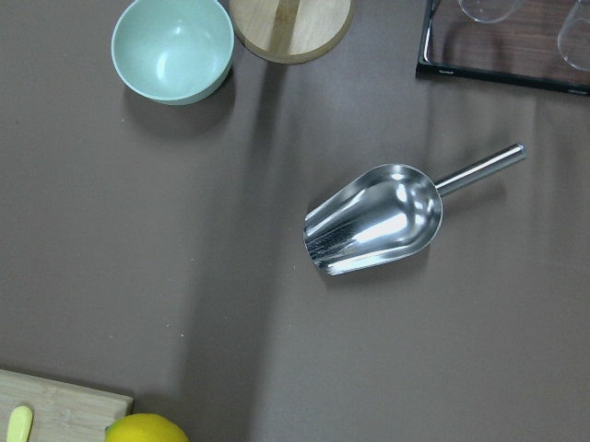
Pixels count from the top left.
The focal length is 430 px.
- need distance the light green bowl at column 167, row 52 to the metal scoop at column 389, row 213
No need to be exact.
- 322 mm.
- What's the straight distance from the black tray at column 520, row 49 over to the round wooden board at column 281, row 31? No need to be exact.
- 276 mm.
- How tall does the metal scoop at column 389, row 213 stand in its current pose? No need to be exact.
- 56 mm.
